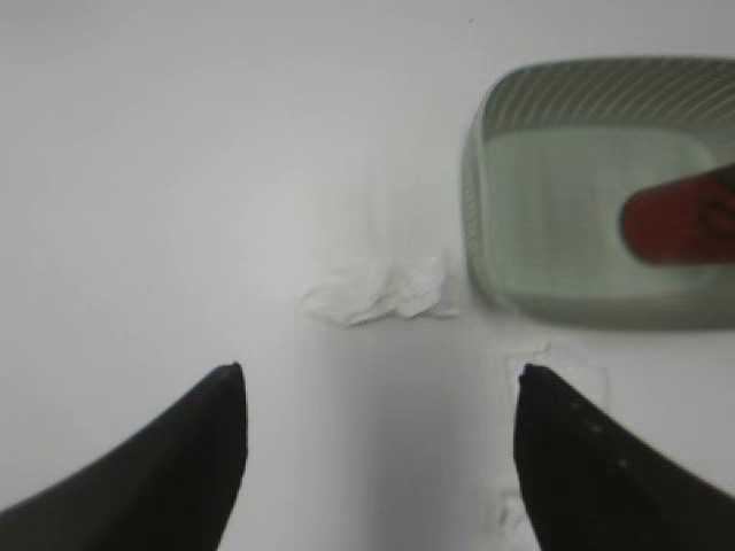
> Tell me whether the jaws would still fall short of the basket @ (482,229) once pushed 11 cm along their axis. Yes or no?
Yes.
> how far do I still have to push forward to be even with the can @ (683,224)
About 22.5 cm.
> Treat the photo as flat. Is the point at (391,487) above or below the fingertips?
Below.
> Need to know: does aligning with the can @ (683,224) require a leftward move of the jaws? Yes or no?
No.
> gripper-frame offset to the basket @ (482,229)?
7.3 cm to the right; 4.3 cm down; 26.9 cm forward.
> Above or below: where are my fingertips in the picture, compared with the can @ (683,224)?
Below.
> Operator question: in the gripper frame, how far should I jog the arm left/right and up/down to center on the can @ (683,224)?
18.3 cm to the right; 2.7 cm down.
